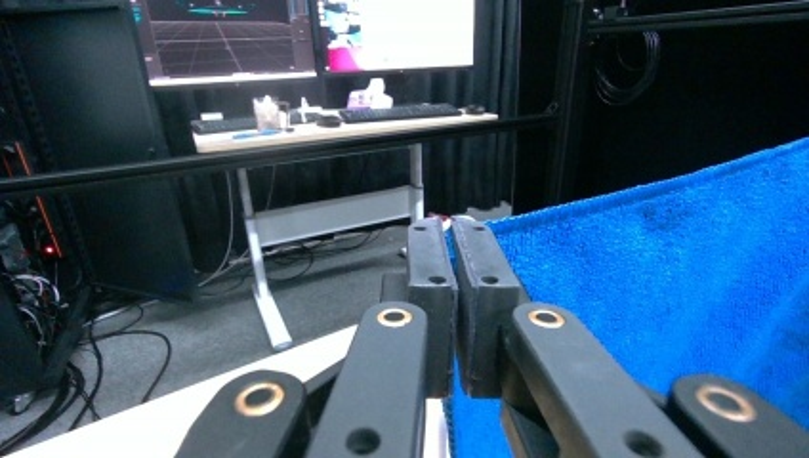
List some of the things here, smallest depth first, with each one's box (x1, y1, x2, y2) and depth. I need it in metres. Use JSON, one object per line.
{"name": "black curtain", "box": [572, 0, 809, 198], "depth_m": 1.135}
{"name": "computer monitor", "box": [132, 0, 317, 88], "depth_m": 1.278}
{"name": "black computer mouse", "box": [317, 114, 343, 128], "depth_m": 1.313}
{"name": "black keyboard", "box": [191, 116, 258, 135], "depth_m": 1.317}
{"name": "coiled black cable", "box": [593, 31, 660, 105], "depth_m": 1.395}
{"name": "black keyboard", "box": [338, 103, 462, 124], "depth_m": 1.519}
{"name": "computer monitor", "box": [317, 0, 475, 74], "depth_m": 1.543}
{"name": "standing desk", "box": [195, 114, 498, 349], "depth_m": 1.634}
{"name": "black curtain", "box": [156, 0, 519, 271], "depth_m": 2.452}

